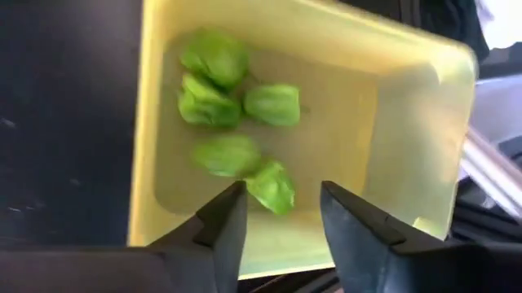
<question>Sorting the image centre and the bin at pixel [383, 76] by x ascending, which comes first, the centre or the object?</question>
<answer>The centre</answer>
<question>If a curtain were drawn across the photo starting from the left edge, would the bin at pixel [383, 76] be hidden before the centre is?</question>
<answer>No</answer>
